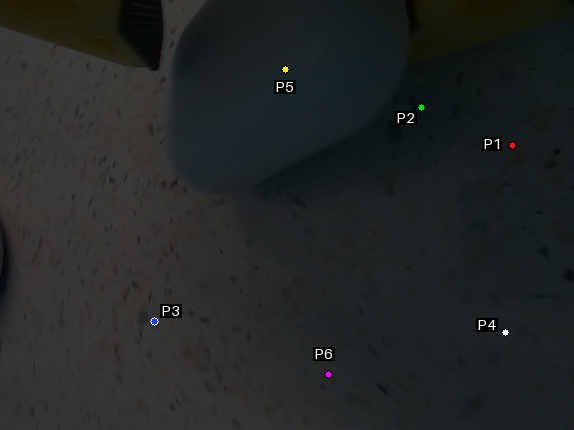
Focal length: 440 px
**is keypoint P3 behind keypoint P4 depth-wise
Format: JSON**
{"value": true}

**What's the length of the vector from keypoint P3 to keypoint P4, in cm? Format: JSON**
{"value_cm": 8.7}

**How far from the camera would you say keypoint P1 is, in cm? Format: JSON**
{"value_cm": 8.1}

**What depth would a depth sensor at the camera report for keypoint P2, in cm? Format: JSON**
{"value_cm": 8.9}

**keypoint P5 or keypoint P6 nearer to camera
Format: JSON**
{"value": "keypoint P5"}

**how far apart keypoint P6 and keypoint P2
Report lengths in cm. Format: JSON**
{"value_cm": 6.1}

